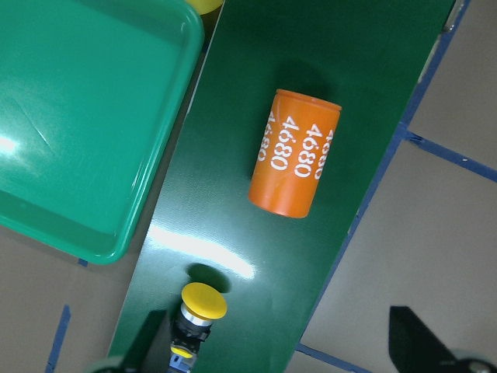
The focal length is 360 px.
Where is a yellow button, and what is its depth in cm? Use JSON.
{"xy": [203, 298], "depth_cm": 28.8}
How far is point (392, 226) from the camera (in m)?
0.354
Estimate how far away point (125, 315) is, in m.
0.309
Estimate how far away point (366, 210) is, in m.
0.352
